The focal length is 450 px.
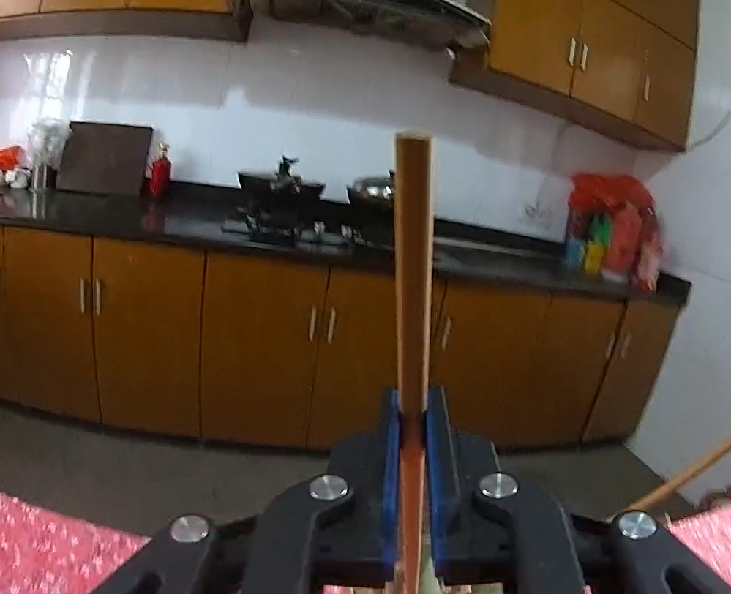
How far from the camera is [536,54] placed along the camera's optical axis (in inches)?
55.99

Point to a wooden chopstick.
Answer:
(413, 267)

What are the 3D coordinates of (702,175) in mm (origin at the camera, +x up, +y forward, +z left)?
(553, 1552, -1504)

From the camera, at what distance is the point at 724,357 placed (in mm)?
1396

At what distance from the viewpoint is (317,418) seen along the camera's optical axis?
4.910 feet

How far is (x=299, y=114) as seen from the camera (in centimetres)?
170.7

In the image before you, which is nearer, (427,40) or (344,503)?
(344,503)

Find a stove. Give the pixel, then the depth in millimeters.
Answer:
(281,229), 1454 millimeters

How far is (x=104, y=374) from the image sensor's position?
131.2 cm

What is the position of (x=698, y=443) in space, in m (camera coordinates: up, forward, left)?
(-0.643, 1.455, -1.399)

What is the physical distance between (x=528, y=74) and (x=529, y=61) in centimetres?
5.4

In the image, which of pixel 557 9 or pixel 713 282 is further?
pixel 713 282

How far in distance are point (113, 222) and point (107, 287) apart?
7.89 inches

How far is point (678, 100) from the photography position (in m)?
1.56

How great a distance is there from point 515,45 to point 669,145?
0.94m

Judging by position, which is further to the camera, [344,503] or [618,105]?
[618,105]

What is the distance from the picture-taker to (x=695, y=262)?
5.221ft

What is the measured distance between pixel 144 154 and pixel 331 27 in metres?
0.91

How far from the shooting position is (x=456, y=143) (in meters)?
1.85

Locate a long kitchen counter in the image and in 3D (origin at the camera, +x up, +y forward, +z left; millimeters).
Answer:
[180,218], at (259, 1408, 626)
